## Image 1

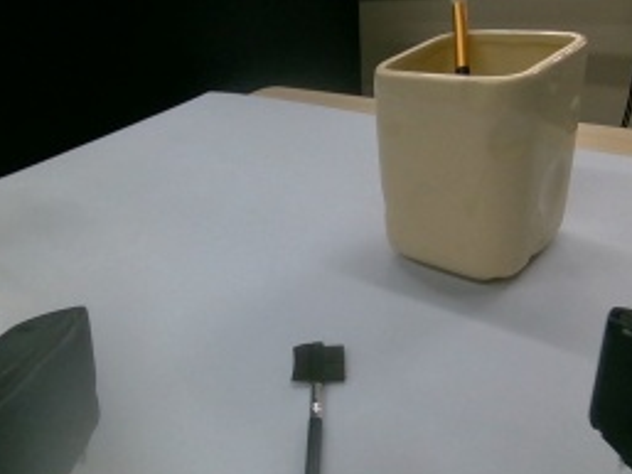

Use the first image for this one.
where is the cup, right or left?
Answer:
Right.
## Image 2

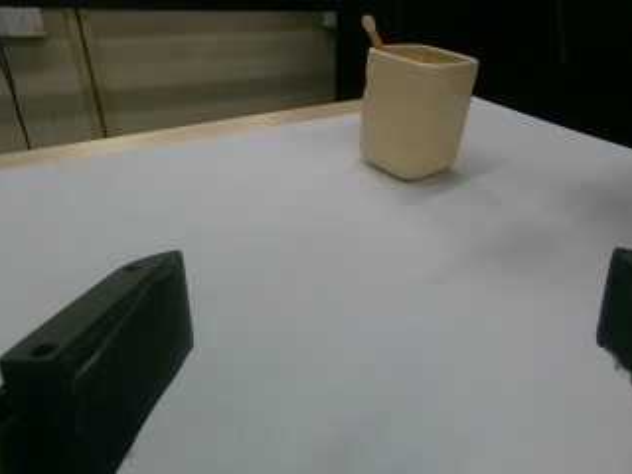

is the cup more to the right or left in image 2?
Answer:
Right.
